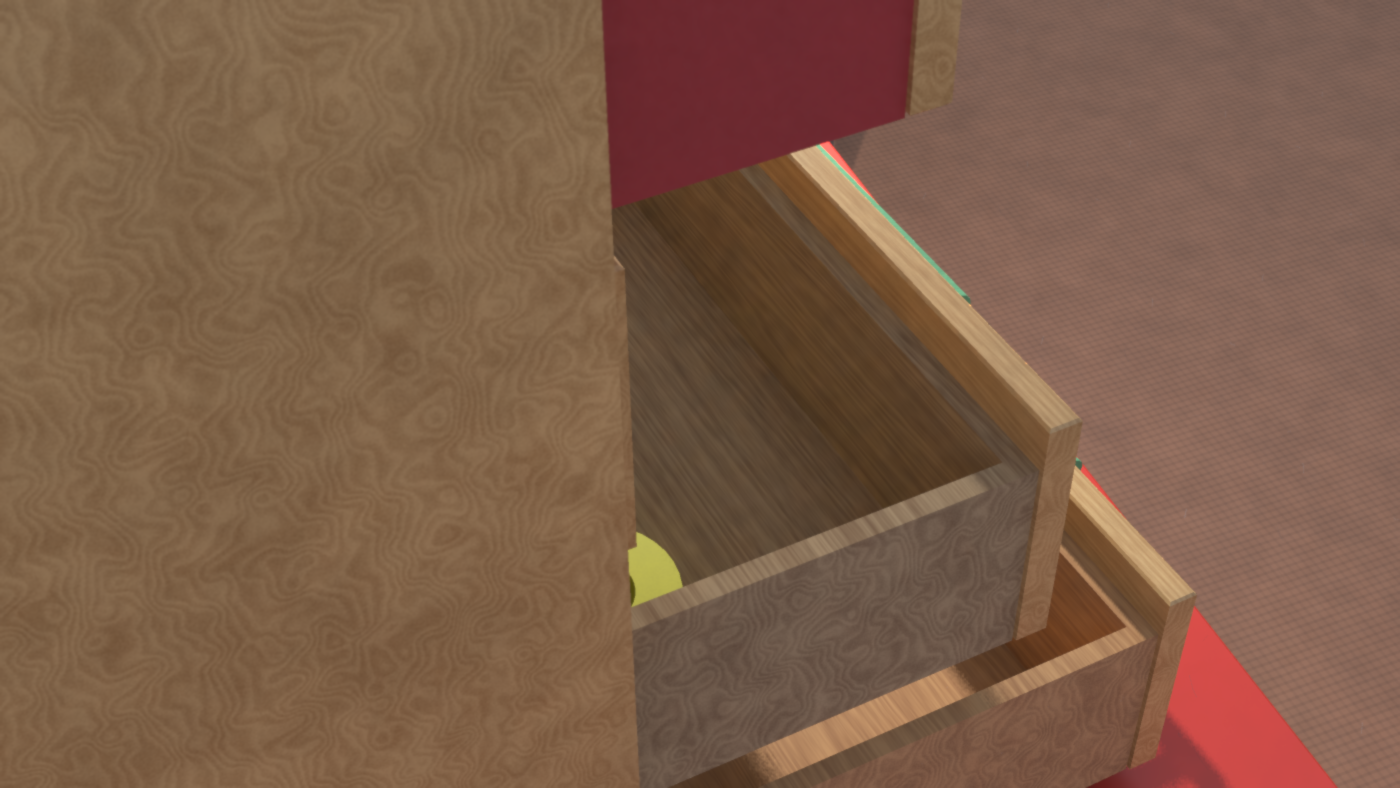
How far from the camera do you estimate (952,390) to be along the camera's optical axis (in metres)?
0.599

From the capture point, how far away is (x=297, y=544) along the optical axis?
41.4 cm

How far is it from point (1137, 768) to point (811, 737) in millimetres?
130

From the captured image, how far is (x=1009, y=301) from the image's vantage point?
2.236 meters

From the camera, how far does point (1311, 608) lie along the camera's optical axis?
1879 millimetres

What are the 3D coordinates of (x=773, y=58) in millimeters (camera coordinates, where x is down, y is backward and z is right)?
(-75, -422, 17)

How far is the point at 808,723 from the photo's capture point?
1.966ft

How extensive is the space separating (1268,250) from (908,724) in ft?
5.900

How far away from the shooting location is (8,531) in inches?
14.75

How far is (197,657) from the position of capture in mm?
421

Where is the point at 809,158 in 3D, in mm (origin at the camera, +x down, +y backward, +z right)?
(-83, -662, 39)

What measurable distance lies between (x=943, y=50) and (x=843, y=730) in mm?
363

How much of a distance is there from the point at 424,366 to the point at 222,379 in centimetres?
4.4

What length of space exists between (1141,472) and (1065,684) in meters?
1.404

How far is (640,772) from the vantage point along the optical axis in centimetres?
57.2

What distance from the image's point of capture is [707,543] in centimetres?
65.6

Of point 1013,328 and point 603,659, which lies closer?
point 603,659

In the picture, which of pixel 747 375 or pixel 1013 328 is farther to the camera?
pixel 1013 328

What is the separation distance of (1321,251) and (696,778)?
5.857ft

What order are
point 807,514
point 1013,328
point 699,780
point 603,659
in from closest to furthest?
1. point 603,659
2. point 807,514
3. point 699,780
4. point 1013,328

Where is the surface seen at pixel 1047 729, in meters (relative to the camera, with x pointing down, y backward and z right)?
(0.121, -0.676, 0.125)

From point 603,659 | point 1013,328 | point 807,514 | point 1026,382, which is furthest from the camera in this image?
point 1013,328

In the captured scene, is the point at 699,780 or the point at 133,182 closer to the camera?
the point at 133,182
